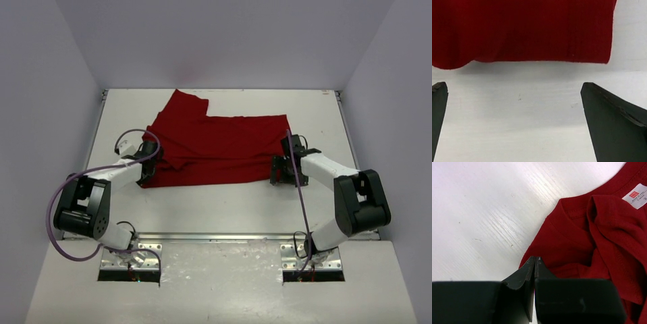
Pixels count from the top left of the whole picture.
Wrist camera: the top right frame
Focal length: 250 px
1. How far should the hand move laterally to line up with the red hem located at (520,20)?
0.2 inches right
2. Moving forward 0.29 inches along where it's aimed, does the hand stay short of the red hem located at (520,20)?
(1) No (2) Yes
(2)
